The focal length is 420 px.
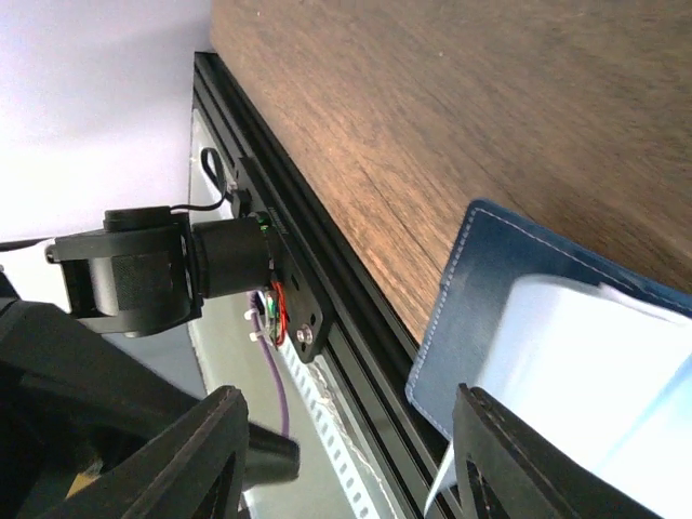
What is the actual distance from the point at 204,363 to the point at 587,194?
0.749m

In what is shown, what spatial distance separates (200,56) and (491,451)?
1.842 ft

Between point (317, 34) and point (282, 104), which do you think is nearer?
point (317, 34)

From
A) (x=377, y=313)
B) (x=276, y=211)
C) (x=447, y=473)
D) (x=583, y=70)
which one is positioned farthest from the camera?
(x=276, y=211)

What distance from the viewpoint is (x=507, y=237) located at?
0.139m

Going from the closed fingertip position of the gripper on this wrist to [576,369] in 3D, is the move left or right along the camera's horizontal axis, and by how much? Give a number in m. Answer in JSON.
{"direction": "right", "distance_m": 0.069}

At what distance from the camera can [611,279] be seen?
11.7 cm

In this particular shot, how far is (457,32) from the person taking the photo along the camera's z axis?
17.0 cm

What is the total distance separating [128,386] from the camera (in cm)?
10.1

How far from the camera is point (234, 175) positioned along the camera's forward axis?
0.420 m

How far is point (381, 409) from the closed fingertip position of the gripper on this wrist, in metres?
0.180

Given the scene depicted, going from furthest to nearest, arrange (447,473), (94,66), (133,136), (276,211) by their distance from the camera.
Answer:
(133,136) → (94,66) → (276,211) → (447,473)

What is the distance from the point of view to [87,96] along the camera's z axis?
49.9 cm

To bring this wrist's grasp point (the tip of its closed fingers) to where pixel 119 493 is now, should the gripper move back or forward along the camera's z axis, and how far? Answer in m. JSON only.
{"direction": "back", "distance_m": 0.042}

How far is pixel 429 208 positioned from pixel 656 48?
0.103m

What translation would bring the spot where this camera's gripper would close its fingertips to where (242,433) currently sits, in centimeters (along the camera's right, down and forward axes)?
(-2.5, 0.6, 0.2)

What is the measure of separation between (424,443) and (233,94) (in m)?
0.381

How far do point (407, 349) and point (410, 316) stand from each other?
0.023 meters

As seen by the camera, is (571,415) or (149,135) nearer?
(571,415)

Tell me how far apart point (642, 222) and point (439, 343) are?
0.087 metres

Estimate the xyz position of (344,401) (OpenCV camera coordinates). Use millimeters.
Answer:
(0, 103, 304)

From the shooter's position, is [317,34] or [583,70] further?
[317,34]

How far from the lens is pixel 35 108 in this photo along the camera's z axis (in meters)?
0.483

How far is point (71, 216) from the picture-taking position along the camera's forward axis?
59.9 cm

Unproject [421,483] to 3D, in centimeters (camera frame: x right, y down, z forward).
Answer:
(4.4, 12.7, 23.7)

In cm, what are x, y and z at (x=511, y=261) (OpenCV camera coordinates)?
(5.6, 0.1, 14.0)

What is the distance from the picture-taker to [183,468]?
0.064m
